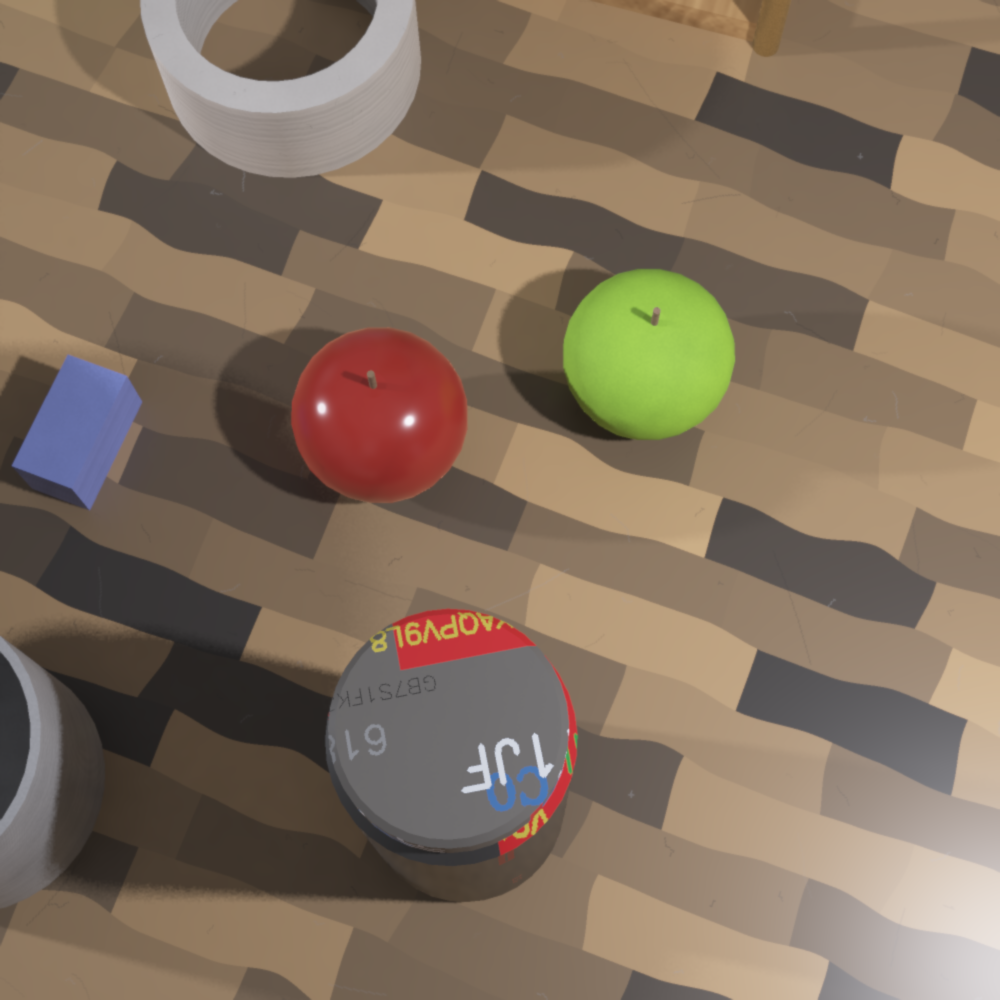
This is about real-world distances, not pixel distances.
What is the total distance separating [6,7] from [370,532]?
270mm

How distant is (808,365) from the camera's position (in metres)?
0.622

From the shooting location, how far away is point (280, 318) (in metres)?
0.630

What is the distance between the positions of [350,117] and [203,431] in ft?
0.424

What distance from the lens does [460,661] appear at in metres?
0.433

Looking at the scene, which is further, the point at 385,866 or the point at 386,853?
the point at 385,866

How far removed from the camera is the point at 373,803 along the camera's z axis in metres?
0.422

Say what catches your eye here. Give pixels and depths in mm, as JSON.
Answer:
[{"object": "block", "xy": [78, 432], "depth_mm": 590}]

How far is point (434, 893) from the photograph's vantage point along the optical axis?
541 millimetres

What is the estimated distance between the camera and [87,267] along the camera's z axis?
2.092ft

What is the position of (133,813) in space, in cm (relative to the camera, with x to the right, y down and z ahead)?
(-12.7, 10.8, 57.4)

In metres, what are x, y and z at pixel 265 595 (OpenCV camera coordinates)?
(-0.084, 0.034, 0.597)

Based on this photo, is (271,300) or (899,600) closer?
(899,600)

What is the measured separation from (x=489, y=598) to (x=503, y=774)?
0.176 m

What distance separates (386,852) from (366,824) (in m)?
0.022

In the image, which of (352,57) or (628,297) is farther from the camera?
(352,57)

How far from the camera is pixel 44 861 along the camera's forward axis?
0.543 m

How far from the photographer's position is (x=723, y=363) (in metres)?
0.576
